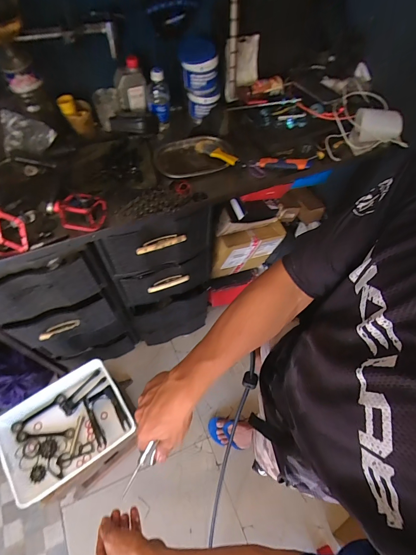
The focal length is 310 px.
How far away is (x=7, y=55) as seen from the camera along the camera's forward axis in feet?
2.238

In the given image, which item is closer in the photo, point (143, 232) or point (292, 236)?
point (143, 232)

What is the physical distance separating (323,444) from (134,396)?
116.1 centimetres

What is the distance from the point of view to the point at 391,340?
262 millimetres

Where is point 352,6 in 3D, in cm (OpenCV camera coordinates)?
(40.2, -75.2, 84.8)

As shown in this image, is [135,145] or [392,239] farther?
[135,145]

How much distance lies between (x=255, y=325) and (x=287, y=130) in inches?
26.75

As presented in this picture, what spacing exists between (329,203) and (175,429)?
1.160 metres

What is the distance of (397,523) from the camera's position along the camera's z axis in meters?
0.226

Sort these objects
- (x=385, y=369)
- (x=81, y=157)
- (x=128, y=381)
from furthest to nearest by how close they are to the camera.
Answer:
1. (x=128, y=381)
2. (x=81, y=157)
3. (x=385, y=369)

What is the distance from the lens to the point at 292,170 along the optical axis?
845mm

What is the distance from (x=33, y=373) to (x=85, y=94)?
1.082 m

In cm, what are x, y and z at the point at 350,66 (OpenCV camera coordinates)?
(42.5, -63.0, 91.0)

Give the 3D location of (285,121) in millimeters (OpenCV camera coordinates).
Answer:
(225, -453, 886)

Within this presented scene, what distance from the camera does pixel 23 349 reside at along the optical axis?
1.058 metres

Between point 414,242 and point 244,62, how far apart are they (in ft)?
2.988

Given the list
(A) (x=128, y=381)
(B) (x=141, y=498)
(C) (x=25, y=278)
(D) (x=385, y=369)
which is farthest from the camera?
(A) (x=128, y=381)

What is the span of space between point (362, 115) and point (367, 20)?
26.2 centimetres

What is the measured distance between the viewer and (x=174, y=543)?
109.0 centimetres

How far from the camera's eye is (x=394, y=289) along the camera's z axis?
9.95 inches

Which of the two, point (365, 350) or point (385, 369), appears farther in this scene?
point (365, 350)

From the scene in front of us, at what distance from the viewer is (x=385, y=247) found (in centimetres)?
27.2

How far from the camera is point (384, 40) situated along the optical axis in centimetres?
87.7
